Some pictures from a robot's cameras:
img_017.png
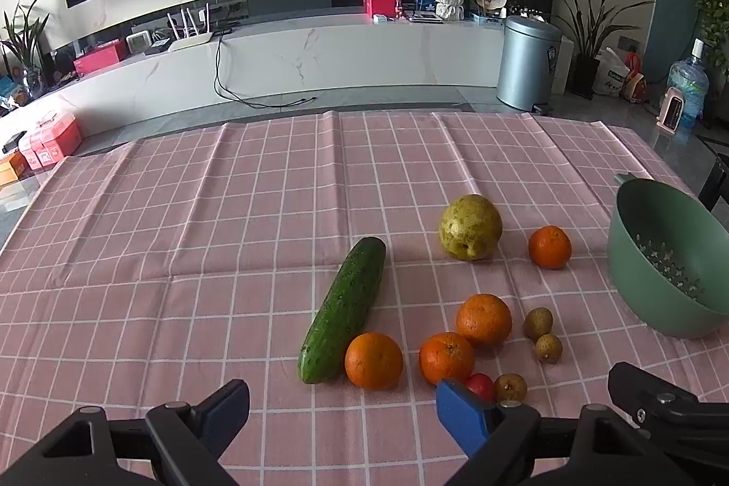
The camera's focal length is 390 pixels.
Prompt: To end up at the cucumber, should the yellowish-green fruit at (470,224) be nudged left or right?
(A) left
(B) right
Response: A

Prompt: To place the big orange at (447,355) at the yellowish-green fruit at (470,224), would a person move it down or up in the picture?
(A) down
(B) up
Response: B

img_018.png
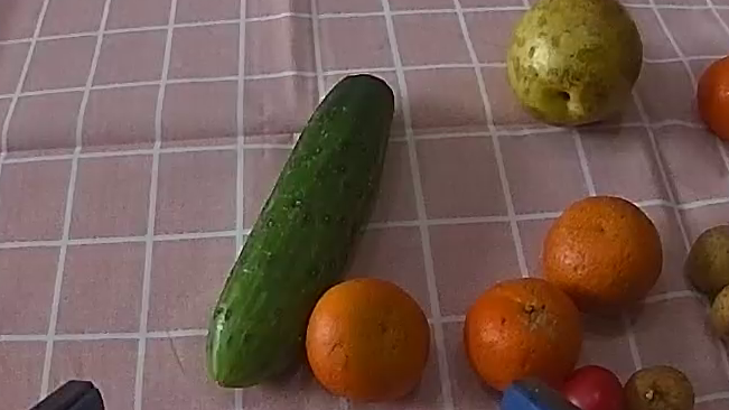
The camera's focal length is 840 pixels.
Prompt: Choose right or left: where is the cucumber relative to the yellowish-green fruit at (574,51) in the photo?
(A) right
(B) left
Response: B

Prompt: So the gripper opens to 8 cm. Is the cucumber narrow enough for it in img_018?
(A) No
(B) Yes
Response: B

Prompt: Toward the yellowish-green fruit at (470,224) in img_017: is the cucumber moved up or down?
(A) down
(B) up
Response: B

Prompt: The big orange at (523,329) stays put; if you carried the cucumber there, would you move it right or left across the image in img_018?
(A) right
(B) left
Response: A

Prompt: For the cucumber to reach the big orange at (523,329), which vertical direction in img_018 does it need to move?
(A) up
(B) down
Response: B

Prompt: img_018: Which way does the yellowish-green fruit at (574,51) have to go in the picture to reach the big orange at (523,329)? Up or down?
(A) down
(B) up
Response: A

